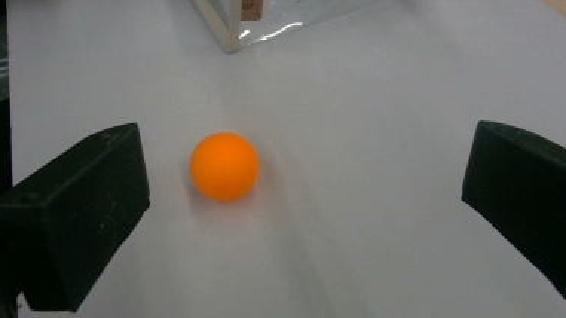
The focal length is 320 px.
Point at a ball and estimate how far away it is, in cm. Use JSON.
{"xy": [223, 167], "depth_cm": 17.9}
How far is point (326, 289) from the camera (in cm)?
17.8
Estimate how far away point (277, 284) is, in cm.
17.8
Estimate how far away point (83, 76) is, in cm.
24.9
